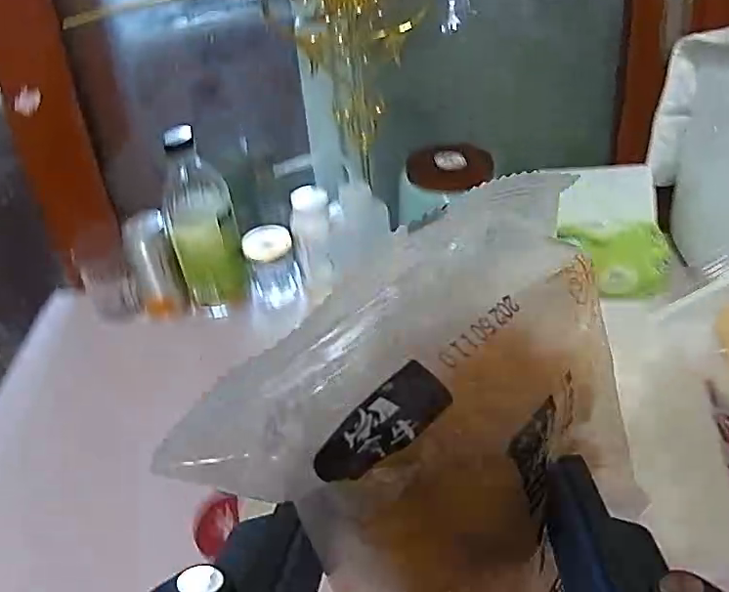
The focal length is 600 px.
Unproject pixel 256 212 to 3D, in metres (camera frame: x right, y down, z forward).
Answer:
(-0.125, -0.096, 0.683)

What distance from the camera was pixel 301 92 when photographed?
0.599 metres

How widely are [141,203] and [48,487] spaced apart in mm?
337

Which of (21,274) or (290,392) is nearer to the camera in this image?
(290,392)

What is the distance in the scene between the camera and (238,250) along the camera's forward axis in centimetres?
61.5

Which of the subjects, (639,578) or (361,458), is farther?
(361,458)

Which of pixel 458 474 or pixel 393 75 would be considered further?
pixel 393 75

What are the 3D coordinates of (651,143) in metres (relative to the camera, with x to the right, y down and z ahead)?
(0.296, -0.163, 0.563)

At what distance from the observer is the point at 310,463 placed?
0.093 m

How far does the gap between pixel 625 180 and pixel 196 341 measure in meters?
0.479

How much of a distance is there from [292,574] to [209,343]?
0.544 metres

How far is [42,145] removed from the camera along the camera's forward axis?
0.584 m

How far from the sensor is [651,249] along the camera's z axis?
55.9 cm

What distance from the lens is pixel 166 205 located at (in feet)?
1.883

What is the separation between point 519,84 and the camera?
0.603 metres

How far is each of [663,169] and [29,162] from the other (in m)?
0.701

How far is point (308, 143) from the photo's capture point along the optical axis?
637 mm
